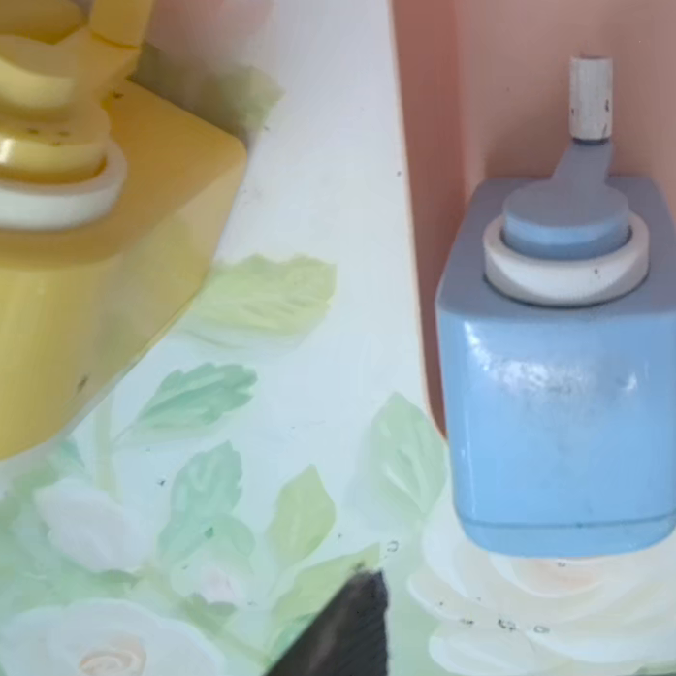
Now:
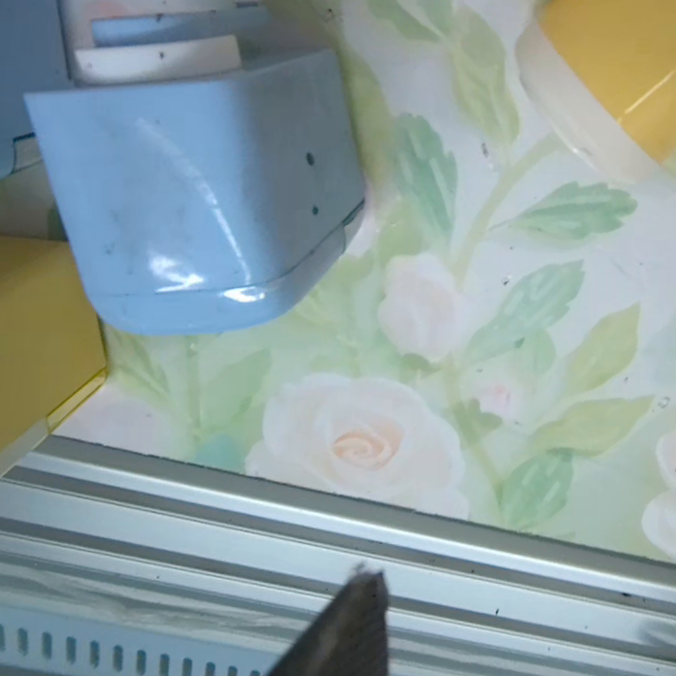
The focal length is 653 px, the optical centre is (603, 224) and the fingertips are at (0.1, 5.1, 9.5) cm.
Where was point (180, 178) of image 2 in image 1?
out of view
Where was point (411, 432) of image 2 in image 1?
[150, 637]
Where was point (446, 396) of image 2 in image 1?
[165, 598]
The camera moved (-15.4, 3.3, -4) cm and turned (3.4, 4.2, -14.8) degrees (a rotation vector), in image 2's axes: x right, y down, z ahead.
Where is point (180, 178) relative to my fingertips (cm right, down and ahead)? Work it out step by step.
Match in image 1: out of view, so can't triangulate
Estimated depth: about 16.0 cm
Right of the camera = (x - centre x) * depth / focal length = (180 - 603) * 16.0 / 653 = -10.4 cm
Down from the camera = (y - centre y) * depth / focal length = (178 - 224) * 16.0 / 653 = -1.1 cm
From the fingertips = (right, down, depth) - fingertips = (-10.4, -1.1, 16.0) - (0.1, 5.1, 9.5) = (-10.5, -6.2, 6.5) cm
Between the fingers? no
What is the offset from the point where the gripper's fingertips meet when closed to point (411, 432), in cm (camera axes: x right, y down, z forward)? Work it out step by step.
Match in image 1: (150, 637)
Lens distortion: small
Corrected for the turn = (150, 637) rotated by (-3.4, -4.2, 14.8) degrees = (-51, 570)
Parallax in x = -51 - 411 = -462 px
Pixels from centre = -51 - 603 = -654 px
Depth = (focal length * move right - pixels from centre * move ahead) / parallax = (653 * (-15.4) - (-654) * (-4)) / (-462) = (-10056.2 - 2616) / (-462) = -12672.2 / (-462) = 27.4 cm
Right of the camera: about -8.1 cm
Down from the camera: about 8.1 cm
From the fingertips = (right, down, depth) - fingertips = (-8.1, 8.1, 27.4) - (0.1, 5.1, 9.5) = (-8.2, 3.0, 17.9) cm
Between the fingers? no
